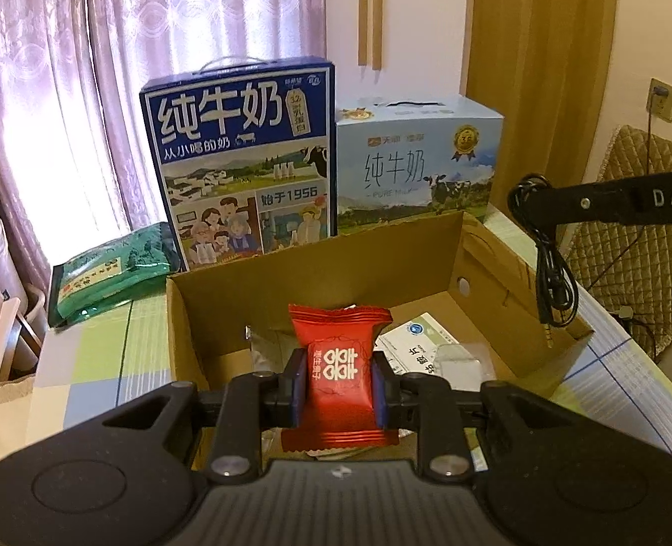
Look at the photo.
In this photo, of point (x=451, y=302) and point (x=648, y=296), the one closer to the camera is point (x=451, y=302).
In this photo, of point (x=324, y=180) and point (x=104, y=381), the one closer to the camera is point (x=104, y=381).
In this photo, of point (x=299, y=469) and point (x=204, y=153), the one closer to the camera is point (x=299, y=469).
The vector from point (x=204, y=153) to point (x=104, y=381) has a length of 301 mm.
